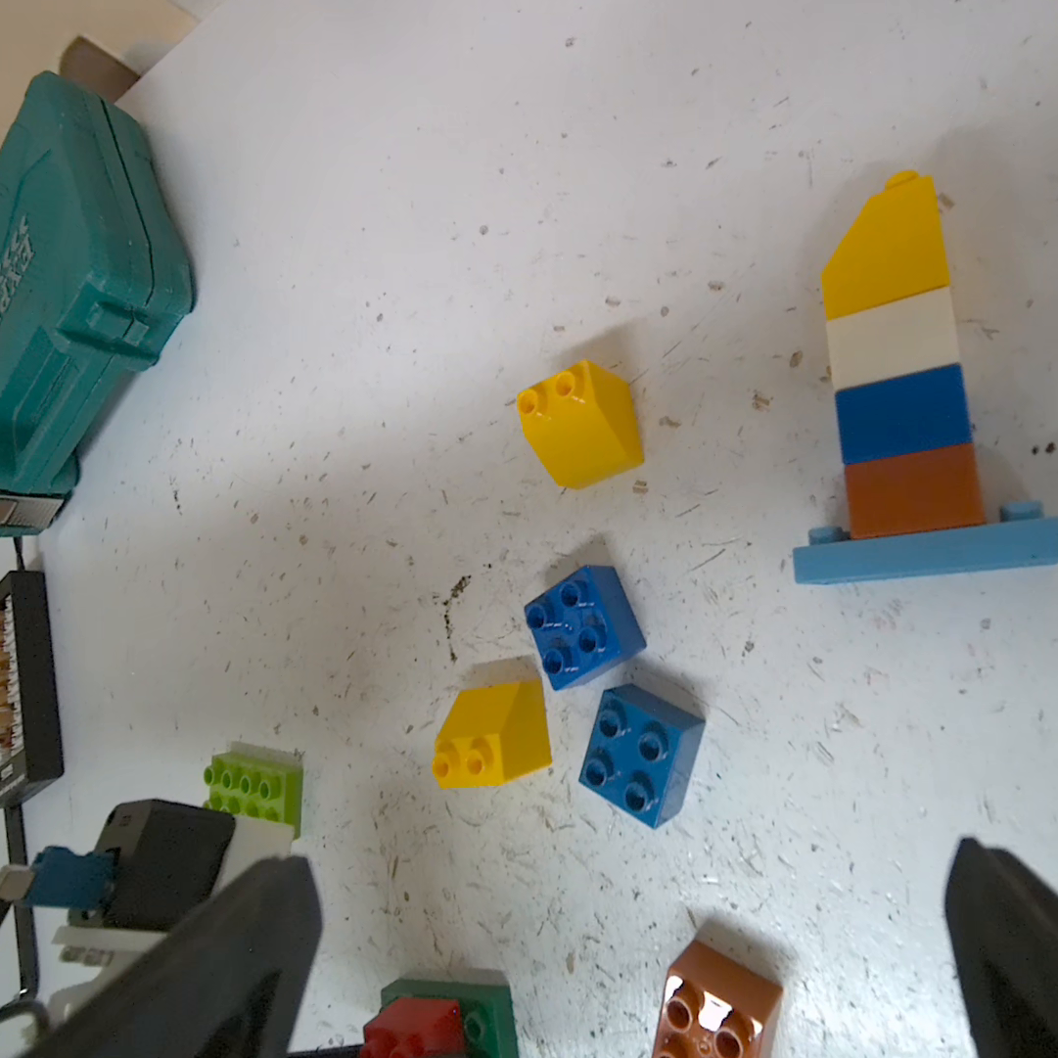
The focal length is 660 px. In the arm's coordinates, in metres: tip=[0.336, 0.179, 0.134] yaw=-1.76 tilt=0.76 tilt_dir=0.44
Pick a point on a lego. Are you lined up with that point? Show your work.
Lego: pixel (642, 755)
Spot straight below the gripper: (825, 750)
Gap right in the image ≈ -0.052 m
Gap up in the image ≈ -0.003 m
Image right, in the arm's axes = (cos(yaw), sin(yaw)) = (cos(-1.76), sin(-1.76)) = (-0.188, -0.982)
Image up, in the arm's axes = (-sin(yaw), cos(yaw)) = (0.982, -0.188)
Move = gap right × image right + gap up × image up = -0.052 × (-0.188, -0.982) + (-0.003) × (0.982, -0.188) = (0.007, 0.052) m
New position = tip + move = (0.336, 0.179) + (0.007, 0.052) = (0.343, 0.231) m
Length of the move = √(0.007² + 0.052²) = 0.052 m
Lined up (within 0.02 m)? 0.052 ≥ 0.02, so no
